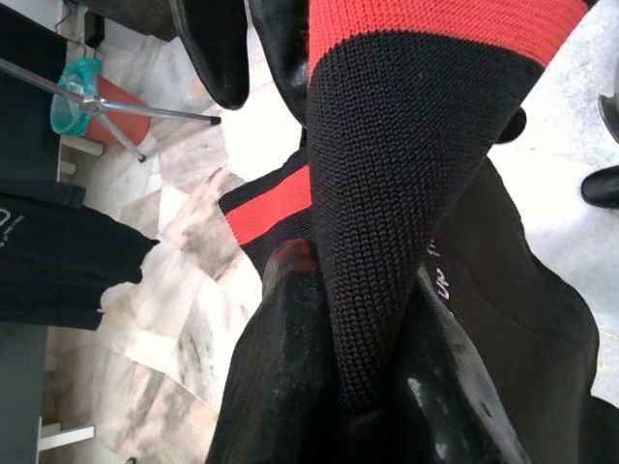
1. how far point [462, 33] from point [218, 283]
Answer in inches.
42.8 in
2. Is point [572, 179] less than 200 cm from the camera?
yes
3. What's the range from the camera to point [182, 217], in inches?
48.1 in
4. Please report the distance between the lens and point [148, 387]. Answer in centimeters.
118.3 cm
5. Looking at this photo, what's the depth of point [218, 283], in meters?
1.092 m
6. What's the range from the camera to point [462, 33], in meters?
0.061 m
